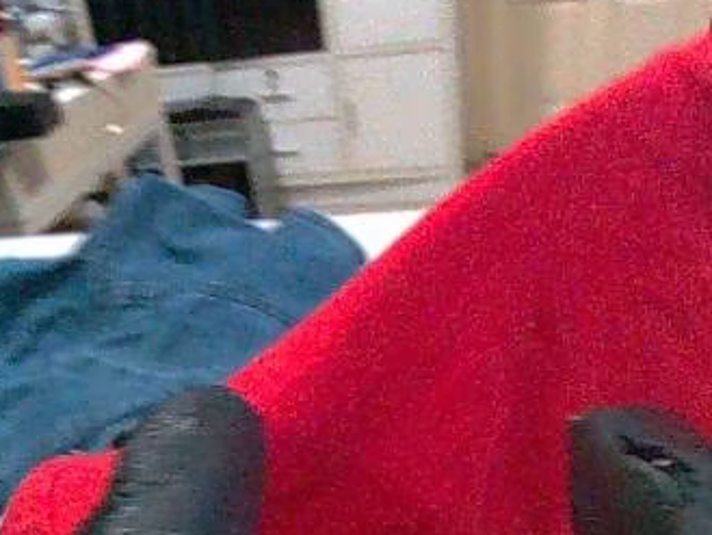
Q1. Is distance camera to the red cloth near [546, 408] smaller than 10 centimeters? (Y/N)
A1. N.

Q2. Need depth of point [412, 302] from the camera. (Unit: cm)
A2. 13.9 centimeters.

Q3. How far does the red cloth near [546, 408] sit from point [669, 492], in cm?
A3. 8.4 centimeters.

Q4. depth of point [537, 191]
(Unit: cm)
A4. 15.2 centimeters.

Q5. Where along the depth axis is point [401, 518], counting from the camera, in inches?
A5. 5.6 inches.

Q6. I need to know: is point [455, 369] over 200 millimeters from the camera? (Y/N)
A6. N.

